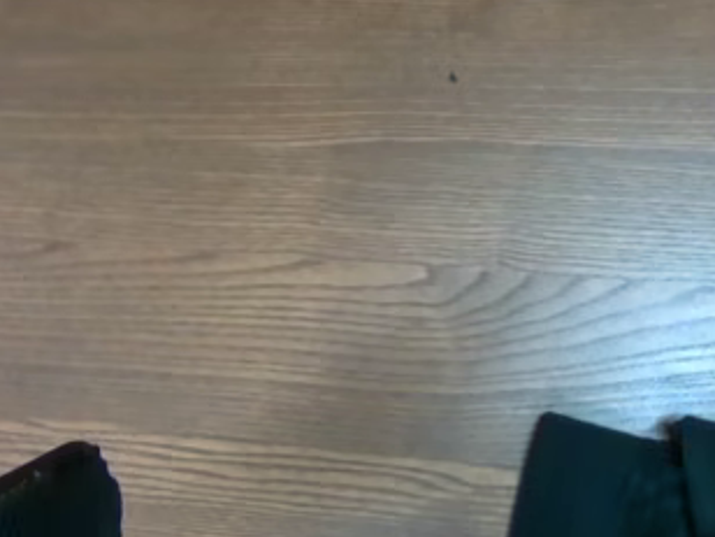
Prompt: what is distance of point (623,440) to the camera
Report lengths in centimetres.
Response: It's about 44.8 cm away.

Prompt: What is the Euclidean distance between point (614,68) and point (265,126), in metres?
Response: About 0.251 m.

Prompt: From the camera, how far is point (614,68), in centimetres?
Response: 50.2 cm or so.

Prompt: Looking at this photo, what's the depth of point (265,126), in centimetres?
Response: It's roughly 55.0 cm from the lens.

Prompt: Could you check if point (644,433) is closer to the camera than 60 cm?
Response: yes

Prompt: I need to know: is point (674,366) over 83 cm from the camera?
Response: no

